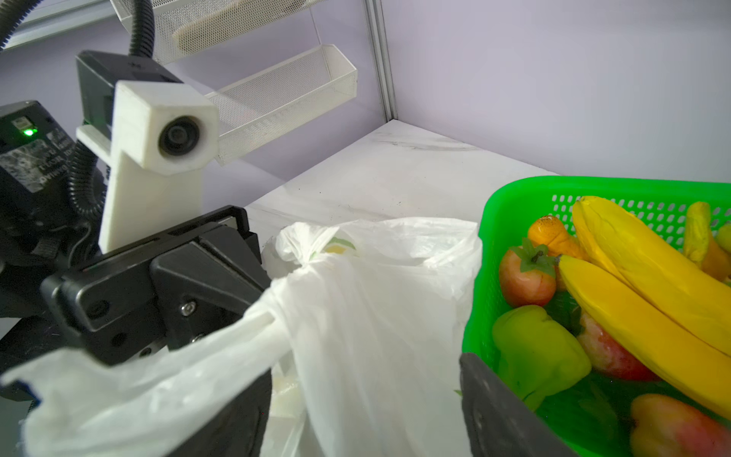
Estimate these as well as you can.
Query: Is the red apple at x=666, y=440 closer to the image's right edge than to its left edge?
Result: yes
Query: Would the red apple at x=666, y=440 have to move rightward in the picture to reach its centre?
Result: no
